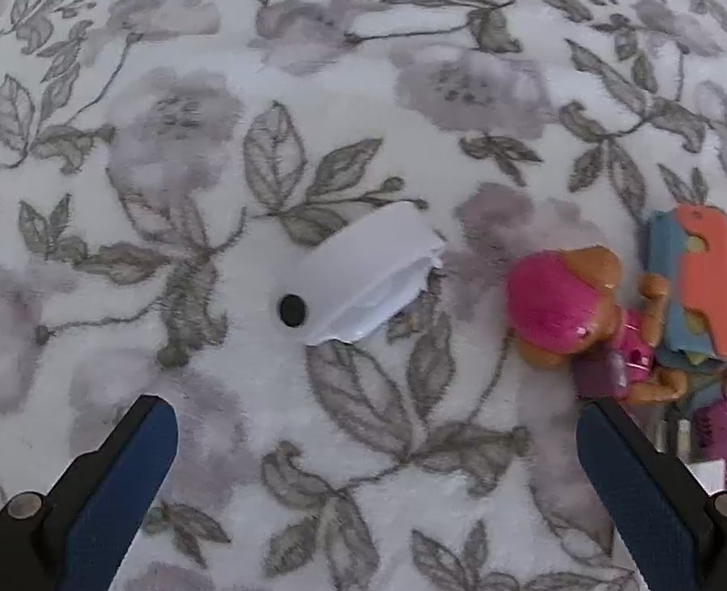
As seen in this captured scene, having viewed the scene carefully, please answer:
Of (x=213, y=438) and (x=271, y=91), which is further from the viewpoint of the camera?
(x=271, y=91)

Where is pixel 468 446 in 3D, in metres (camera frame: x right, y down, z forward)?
(0.038, 0.055, 0.173)

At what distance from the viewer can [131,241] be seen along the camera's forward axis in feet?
0.603

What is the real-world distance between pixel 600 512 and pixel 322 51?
9.18 inches

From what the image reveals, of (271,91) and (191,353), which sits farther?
(271,91)

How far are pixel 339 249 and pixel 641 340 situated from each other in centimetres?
11.3

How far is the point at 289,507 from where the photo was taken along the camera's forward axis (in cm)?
16.4

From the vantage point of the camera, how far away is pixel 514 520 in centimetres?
16.7

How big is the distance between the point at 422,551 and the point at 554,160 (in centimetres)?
17.0

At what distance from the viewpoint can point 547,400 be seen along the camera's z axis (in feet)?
0.584

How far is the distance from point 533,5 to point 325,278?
204 millimetres

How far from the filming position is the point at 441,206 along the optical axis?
19.4 cm

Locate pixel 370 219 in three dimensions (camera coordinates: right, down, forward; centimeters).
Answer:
(0.2, -2.2, 14.4)

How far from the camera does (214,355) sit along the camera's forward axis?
0.577ft

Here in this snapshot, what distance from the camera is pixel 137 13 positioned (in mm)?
212

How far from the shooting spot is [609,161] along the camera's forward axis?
0.670 feet

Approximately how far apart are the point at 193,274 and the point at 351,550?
4.63 inches

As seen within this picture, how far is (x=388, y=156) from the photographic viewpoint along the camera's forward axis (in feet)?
0.651

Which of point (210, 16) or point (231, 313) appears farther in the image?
point (210, 16)

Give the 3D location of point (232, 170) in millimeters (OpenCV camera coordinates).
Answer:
(-53, -50, 193)

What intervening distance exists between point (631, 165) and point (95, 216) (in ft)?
0.791
